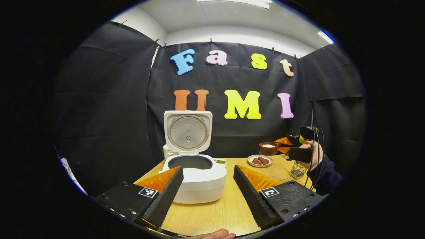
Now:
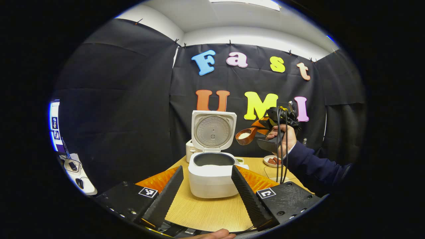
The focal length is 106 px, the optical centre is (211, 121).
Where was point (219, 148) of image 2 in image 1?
[197, 150]
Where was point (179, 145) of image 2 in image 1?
[159, 148]
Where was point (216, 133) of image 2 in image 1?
[192, 135]
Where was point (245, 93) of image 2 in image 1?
[225, 92]
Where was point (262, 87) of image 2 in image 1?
[242, 84]
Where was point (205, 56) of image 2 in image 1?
[184, 55]
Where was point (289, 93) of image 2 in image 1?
[271, 90]
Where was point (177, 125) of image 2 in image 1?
[156, 127]
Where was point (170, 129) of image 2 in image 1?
[149, 132]
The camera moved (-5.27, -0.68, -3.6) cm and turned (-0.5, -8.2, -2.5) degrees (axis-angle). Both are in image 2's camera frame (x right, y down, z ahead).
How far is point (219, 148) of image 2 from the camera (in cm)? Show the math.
Match in image 1: (197, 150)
Lens distortion: too large to triangulate
Depth ≈ 57.2 cm
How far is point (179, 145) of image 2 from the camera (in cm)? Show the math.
Match in image 1: (159, 148)
Lens distortion: too large to triangulate
Depth ≈ 97.3 cm
